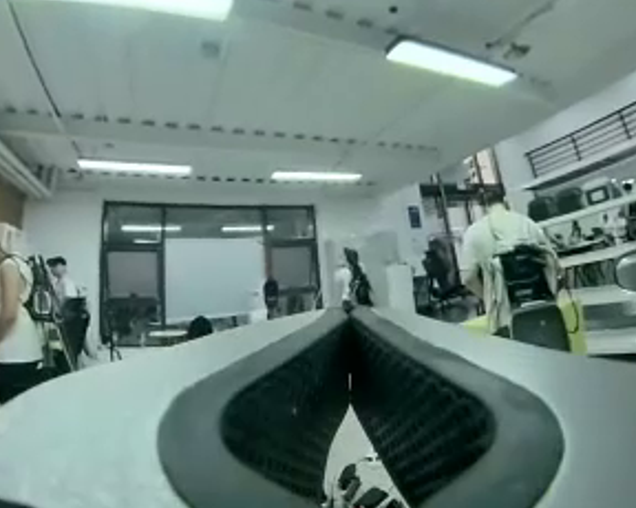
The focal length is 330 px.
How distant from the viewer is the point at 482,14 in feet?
5.842

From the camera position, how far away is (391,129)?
3.711m

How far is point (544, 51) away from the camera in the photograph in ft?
7.368

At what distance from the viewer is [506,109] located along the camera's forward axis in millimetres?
3304

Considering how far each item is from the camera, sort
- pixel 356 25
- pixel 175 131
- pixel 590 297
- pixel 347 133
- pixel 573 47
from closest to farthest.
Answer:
pixel 356 25, pixel 573 47, pixel 590 297, pixel 175 131, pixel 347 133

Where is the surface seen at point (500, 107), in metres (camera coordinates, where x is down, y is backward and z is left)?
(-1.588, -3.255, -2.123)

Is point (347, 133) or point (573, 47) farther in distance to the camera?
point (347, 133)

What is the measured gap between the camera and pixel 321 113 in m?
3.183

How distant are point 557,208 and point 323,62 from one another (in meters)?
2.644

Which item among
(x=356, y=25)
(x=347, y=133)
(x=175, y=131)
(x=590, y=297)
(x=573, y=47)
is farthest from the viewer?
(x=347, y=133)

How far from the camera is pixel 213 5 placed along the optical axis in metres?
1.198

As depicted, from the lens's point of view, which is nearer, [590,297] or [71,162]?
[590,297]

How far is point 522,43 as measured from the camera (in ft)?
6.945

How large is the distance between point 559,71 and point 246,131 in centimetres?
348.1

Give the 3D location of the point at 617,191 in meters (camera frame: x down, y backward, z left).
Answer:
(-0.372, -2.342, -2.668)

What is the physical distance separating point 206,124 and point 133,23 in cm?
156.1

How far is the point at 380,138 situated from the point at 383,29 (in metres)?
2.036

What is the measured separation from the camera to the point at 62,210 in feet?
13.191

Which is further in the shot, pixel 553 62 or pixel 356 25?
pixel 553 62

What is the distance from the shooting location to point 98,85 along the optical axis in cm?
229.2

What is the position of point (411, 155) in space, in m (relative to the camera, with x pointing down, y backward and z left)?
(-1.378, -4.567, -1.367)

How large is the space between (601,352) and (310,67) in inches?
137.40

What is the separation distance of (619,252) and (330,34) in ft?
9.696
